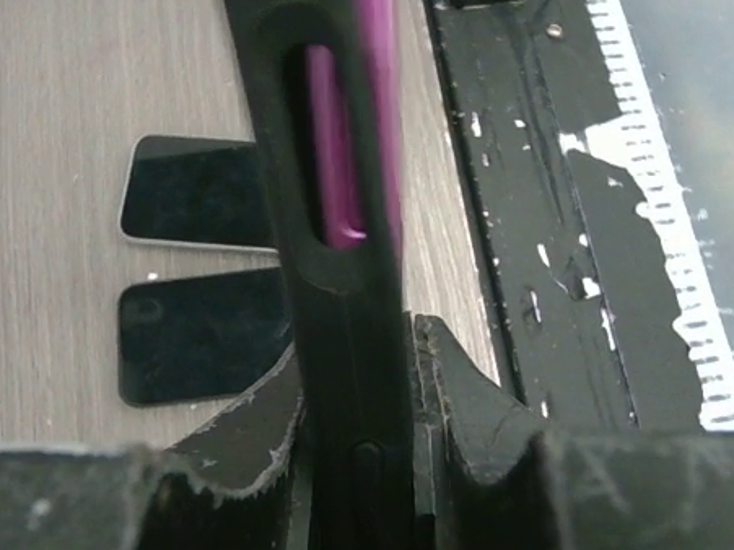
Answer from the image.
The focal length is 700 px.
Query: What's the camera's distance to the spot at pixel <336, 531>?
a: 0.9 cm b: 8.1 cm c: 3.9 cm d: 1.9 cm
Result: b
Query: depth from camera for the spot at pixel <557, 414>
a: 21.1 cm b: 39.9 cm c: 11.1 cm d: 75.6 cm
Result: b
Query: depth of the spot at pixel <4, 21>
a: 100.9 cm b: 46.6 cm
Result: b
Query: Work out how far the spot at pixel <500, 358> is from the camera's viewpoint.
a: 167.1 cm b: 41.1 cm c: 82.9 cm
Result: b
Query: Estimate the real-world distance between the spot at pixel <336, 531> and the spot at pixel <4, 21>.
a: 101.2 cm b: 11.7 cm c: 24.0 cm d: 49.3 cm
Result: d
